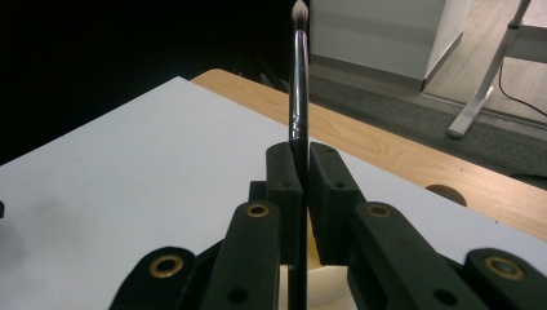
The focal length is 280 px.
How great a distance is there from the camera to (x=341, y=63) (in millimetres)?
1802

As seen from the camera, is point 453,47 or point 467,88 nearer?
point 467,88

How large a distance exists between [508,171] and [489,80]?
1.595ft

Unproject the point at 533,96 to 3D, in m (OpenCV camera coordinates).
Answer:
(1.384, -0.310, 1.481)

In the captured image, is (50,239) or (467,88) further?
(467,88)

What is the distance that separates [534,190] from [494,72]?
131.2cm

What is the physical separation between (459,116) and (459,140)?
0.129 metres

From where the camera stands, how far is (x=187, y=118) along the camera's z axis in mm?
490

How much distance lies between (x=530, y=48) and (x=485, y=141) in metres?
0.436

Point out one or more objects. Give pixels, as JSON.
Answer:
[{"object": "brush handle", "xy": [298, 102]}]

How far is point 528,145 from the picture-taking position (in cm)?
124.1

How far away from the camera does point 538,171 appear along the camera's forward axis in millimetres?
1138

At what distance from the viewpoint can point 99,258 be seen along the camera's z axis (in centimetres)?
30.9

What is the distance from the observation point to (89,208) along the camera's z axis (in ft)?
1.189

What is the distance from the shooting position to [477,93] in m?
1.421

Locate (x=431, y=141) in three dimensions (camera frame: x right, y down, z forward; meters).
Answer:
(0.744, -0.062, 1.310)

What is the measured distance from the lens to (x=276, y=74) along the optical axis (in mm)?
1575

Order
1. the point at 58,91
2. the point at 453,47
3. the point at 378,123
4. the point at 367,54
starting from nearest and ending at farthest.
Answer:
the point at 58,91, the point at 378,123, the point at 367,54, the point at 453,47
